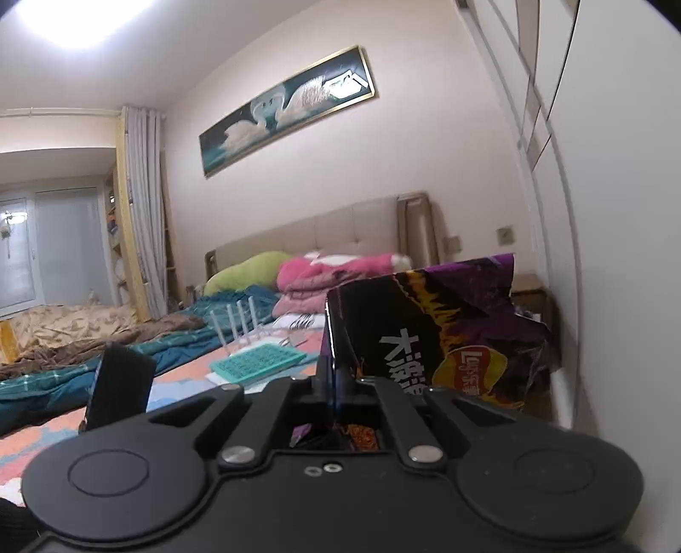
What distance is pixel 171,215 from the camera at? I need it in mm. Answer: 2554mm
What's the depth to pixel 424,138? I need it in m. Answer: 1.450m
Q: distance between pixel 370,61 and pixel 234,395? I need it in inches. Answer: 76.1in
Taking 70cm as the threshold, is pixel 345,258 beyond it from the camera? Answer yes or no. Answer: yes
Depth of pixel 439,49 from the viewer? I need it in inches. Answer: 50.0in
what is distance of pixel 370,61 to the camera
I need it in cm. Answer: 146.8cm
